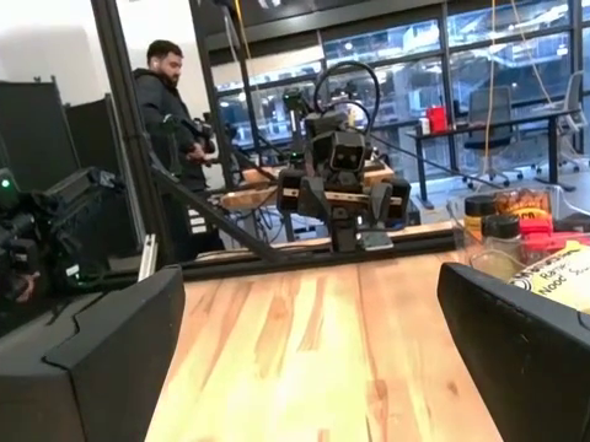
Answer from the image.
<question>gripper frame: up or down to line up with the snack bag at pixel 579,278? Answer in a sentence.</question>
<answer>Shift down.</answer>
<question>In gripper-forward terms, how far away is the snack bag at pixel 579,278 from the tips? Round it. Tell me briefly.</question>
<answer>Still 20 centimeters.</answer>
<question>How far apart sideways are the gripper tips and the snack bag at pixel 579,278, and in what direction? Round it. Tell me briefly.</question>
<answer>24 centimeters right.</answer>
